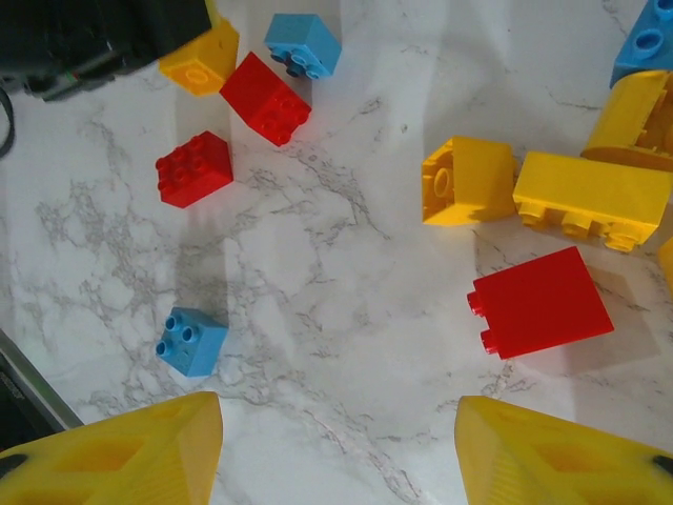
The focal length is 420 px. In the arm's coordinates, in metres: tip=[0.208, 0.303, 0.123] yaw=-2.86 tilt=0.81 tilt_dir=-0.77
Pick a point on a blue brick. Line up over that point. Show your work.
Blue brick: at (300, 41)
Where the gripper would land: (453, 388)
Offset right in the picture ≈ -0.062 m
Offset up in the picture ≈ 0.182 m
Picture right, in the arm's axes = (cos(yaw), sin(yaw)) = (cos(-2.86), sin(-2.86)) = (-0.961, -0.278)
Picture up, in the arm's axes = (-sin(yaw), cos(yaw)) = (0.278, -0.961)
Move = offset right × picture right + offset up × picture up = -0.062 × (-0.961, -0.278) + 0.182 × (0.278, -0.961) = (0.110, -0.158) m
Target = tip + move = (0.208, 0.303) + (0.110, -0.158) = (0.318, 0.145) m
Distance to move = √(0.110² + (-0.158)²) = 0.193 m
Already lined up (within 0.02 m)? 0.193 ≥ 0.02, so no
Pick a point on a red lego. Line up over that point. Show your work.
Red lego: at (541, 304)
Where the gripper would land: (453, 388)
Offset right in the picture ≈ 0.040 m
Offset up in the picture ≈ 0.032 m
Picture right, in the arm's axes = (cos(yaw), sin(yaw)) = (cos(-2.86), sin(-2.86)) = (-0.961, -0.278)
Picture up, in the arm's axes = (-sin(yaw), cos(yaw)) = (0.278, -0.961)
Move = offset right × picture right + offset up × picture up = 0.040 × (-0.961, -0.278) + 0.032 × (0.278, -0.961) = (-0.030, -0.042) m
Target = tip + move = (0.208, 0.303) + (-0.030, -0.042) = (0.178, 0.261) m
Distance to move = √((-0.030)² + (-0.042)²) = 0.052 m
Already lined up (within 0.02 m)? 0.052 ≥ 0.02, so no
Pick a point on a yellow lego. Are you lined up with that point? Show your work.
Yellow lego: at (615, 202)
Where the gripper would land: (453, 388)
Offset right in the picture ≈ 0.068 m
Offset up in the picture ≈ 0.066 m
Picture right, in the arm's axes = (cos(yaw), sin(yaw)) = (cos(-2.86), sin(-2.86)) = (-0.961, -0.278)
Picture up, in the arm's axes = (-sin(yaw), cos(yaw)) = (0.278, -0.961)
Move = offset right × picture right + offset up × picture up = 0.068 × (-0.961, -0.278) + 0.066 × (0.278, -0.961) = (-0.047, -0.082) m
Target = tip + move = (0.208, 0.303) + (-0.047, -0.082) = (0.161, 0.221) m
Distance to move = √((-0.047)² + (-0.082)²) = 0.095 m
Lined up (within 0.02 m)? 0.095 ≥ 0.02, so no
